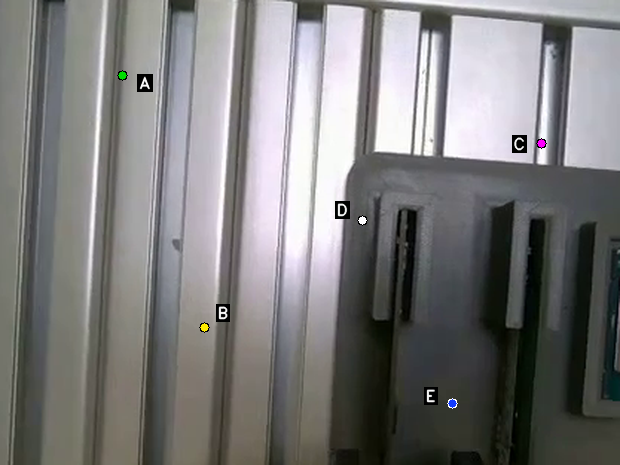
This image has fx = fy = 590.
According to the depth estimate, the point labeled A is 19.5 cm from the camera.
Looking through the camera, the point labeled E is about 17.4 cm away.
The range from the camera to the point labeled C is 18.8 cm.
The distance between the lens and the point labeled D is 18.0 cm.
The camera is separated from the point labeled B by 18.8 cm.
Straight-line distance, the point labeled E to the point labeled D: 6.3 cm.
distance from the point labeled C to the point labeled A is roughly 13.6 cm
